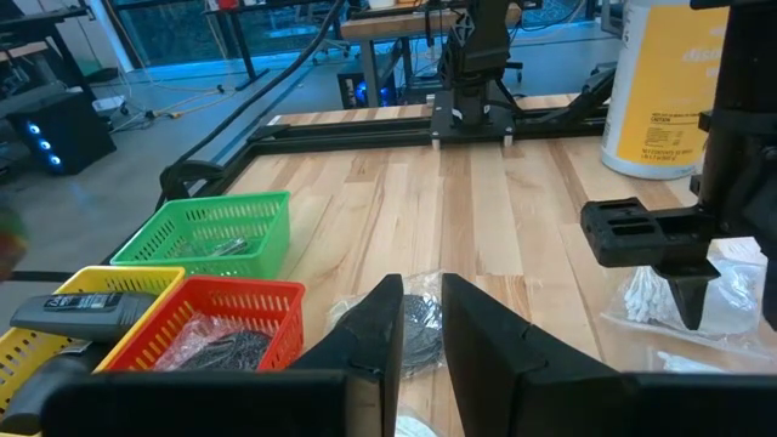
Because of the yellow bin at (28, 346), which side of the frame is the safe lane, right or left?
A) right B) left
Answer: A
If someone crossed the disinfecting wipes canister at (653, 138) over to the gripper's opposite side, would it move right or left as seen by the camera?
A) left B) right
Answer: A
